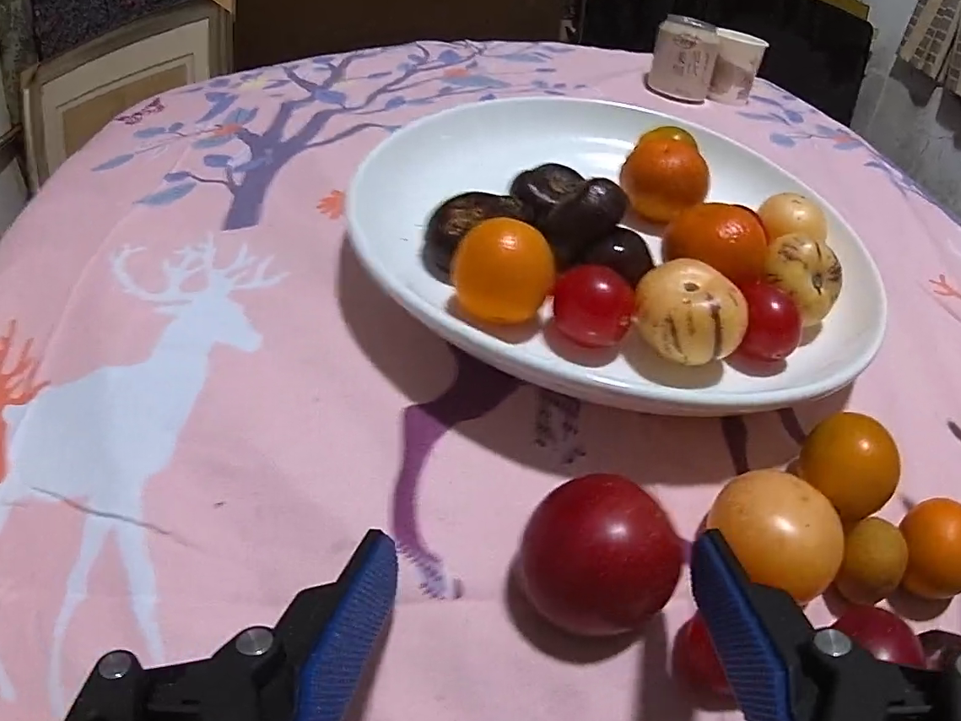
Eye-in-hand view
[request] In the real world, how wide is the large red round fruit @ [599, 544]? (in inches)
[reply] 1.5 in
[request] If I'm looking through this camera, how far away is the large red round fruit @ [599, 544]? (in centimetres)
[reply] 11.4 cm
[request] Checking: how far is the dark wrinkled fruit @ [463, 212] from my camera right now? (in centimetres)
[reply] 19.9 cm
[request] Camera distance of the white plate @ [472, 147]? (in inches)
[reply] 10.6 in
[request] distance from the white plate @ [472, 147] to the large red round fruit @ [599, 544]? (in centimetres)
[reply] 24.4 cm
